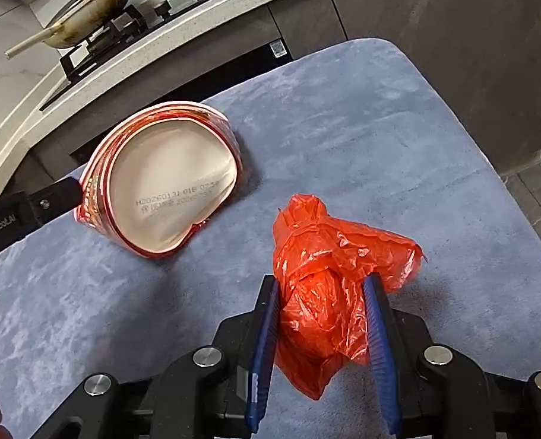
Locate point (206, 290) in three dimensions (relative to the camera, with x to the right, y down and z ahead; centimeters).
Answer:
(-4.4, 4.8, 24.7)

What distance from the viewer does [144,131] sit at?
0.245m

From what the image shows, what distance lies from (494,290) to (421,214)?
68mm

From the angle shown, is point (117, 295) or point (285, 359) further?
point (117, 295)

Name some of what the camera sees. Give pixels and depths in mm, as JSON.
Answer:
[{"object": "crumpled red plastic bag", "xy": [325, 273], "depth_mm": 114}]

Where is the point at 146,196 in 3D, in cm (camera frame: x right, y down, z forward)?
(-9.0, -1.6, 25.8)

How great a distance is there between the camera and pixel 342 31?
0.649 metres

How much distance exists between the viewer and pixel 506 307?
0.495ft

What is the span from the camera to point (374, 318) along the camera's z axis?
0.299 ft

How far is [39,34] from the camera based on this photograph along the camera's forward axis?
26.63 inches

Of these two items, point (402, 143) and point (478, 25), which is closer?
point (402, 143)

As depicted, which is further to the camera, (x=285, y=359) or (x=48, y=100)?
(x=48, y=100)

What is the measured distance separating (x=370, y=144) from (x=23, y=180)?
0.833 metres

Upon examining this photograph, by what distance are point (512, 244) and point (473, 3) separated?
690mm

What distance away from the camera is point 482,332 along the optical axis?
0.150 m

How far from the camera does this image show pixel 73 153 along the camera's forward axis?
32.05 inches

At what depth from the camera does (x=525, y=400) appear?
58mm

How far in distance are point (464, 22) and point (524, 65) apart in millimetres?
225
